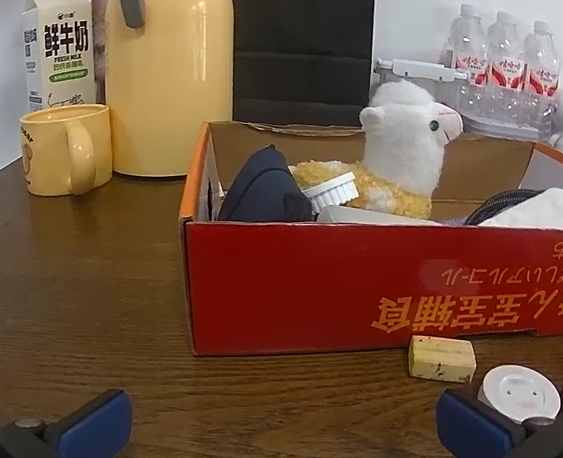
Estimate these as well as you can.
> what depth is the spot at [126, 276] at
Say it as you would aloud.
Two hundred ninety-seven millimetres.
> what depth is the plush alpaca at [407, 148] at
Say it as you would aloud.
Two hundred ninety-seven millimetres.
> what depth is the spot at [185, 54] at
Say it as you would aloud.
Four hundred forty-three millimetres.
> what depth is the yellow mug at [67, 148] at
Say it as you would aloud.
Four hundred eleven millimetres.
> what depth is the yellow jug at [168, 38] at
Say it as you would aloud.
Four hundred thirty-one millimetres.
